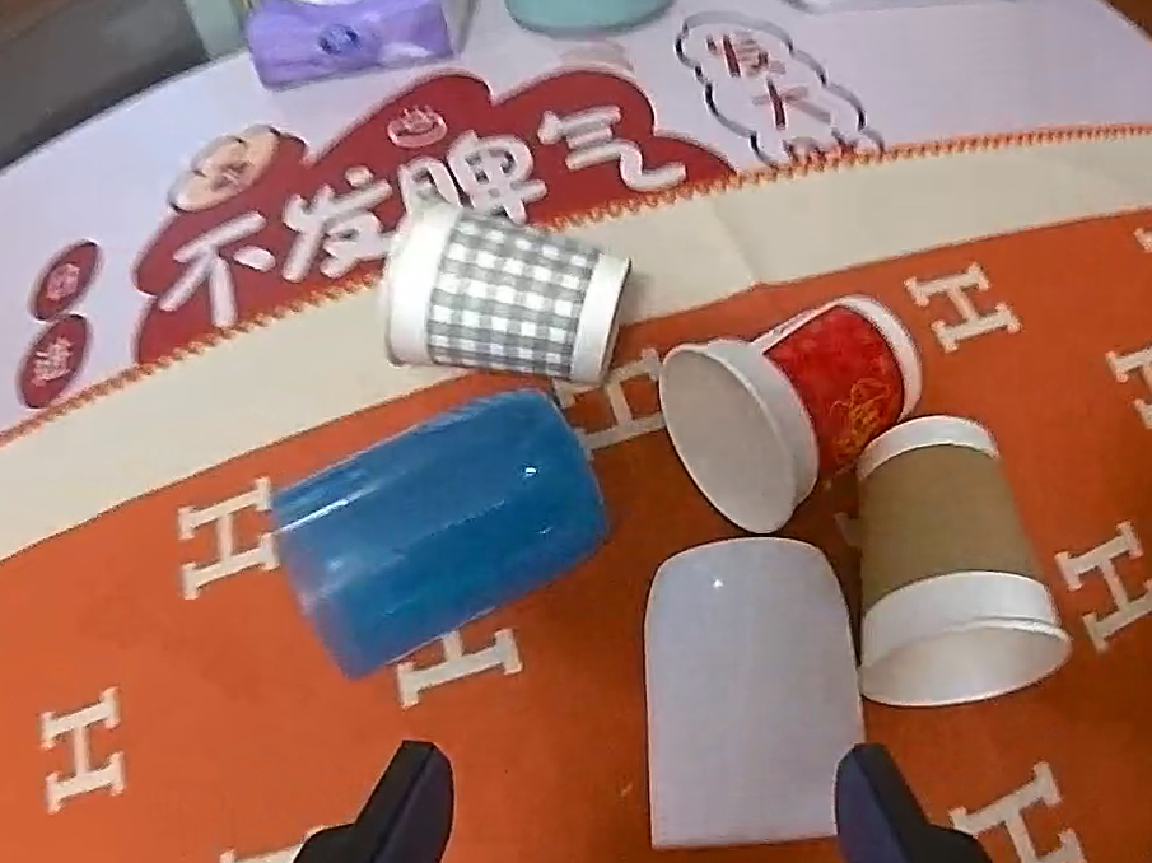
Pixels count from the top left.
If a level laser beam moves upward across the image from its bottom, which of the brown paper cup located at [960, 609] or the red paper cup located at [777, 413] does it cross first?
The brown paper cup.
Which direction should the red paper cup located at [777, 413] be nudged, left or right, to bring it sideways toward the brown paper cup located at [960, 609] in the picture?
Right.
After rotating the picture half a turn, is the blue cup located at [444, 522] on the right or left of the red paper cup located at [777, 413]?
Right.
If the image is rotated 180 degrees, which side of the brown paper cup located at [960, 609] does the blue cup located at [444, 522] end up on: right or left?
Right.
